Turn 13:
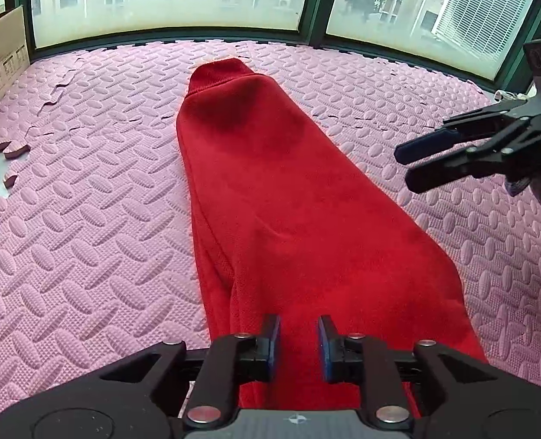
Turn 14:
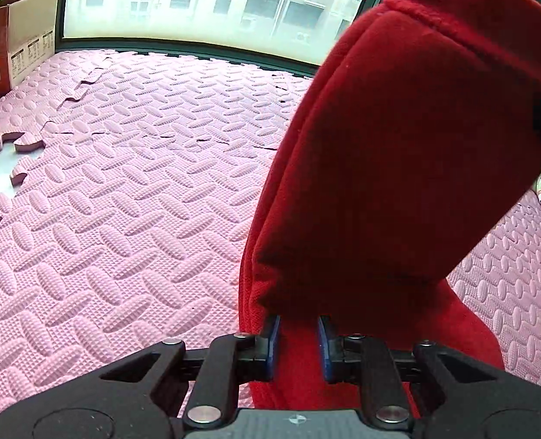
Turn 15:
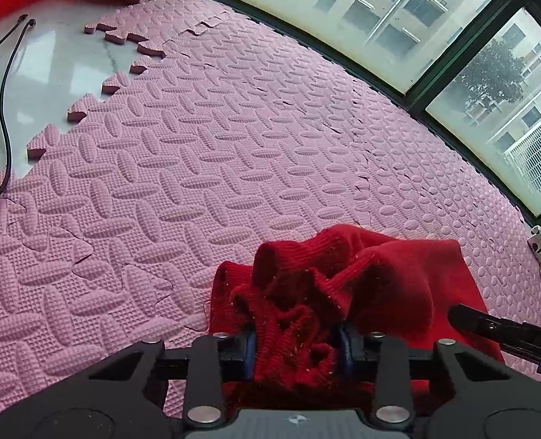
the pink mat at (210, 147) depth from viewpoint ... 28.2 cm.
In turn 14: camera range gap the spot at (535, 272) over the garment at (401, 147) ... 19.8 cm.
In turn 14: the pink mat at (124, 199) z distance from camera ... 23.5 cm.
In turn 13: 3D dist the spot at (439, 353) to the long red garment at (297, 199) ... 16.0 cm.
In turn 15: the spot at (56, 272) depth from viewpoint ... 15.6 cm.
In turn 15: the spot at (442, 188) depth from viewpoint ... 48.1 cm.
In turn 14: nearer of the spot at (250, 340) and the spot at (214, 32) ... The spot at (250, 340).
